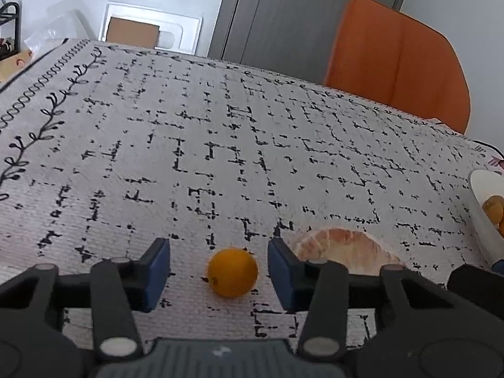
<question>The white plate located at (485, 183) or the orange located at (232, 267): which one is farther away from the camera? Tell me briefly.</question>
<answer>The white plate.</answer>
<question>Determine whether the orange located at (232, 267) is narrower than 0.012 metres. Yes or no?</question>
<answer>no</answer>
